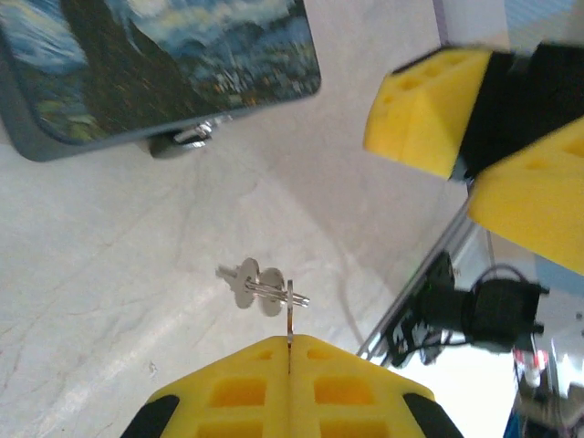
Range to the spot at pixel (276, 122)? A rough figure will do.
That's 0.32 m.
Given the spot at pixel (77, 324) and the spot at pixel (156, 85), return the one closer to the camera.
Closer: the spot at pixel (156, 85)
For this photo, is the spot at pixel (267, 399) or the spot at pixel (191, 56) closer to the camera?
The spot at pixel (267, 399) is closer.
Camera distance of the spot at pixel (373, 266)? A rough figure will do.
Estimated at 0.44 m.
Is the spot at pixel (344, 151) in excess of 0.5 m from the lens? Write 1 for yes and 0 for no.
0
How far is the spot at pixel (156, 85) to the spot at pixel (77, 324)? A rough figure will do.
About 0.15 m, straight-line.
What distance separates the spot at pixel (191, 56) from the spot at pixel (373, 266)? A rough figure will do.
Somewhere around 0.33 m.
